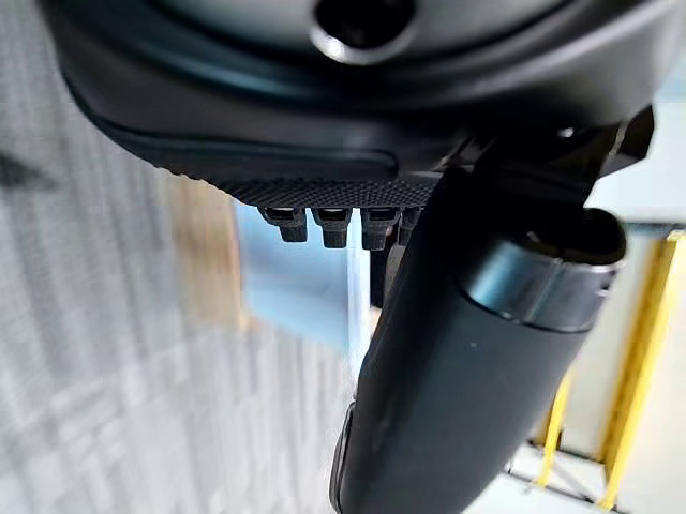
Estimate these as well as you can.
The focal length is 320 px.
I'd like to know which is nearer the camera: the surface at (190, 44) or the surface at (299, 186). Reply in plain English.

The surface at (190, 44) is the nearer one.

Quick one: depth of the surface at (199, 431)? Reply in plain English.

Estimated at 83.3 cm.

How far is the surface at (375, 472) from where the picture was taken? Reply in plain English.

Looks like 7.8 cm.

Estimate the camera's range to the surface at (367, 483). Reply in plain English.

8.1 cm or so.

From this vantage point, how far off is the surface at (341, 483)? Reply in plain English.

About 9.3 cm from the camera.

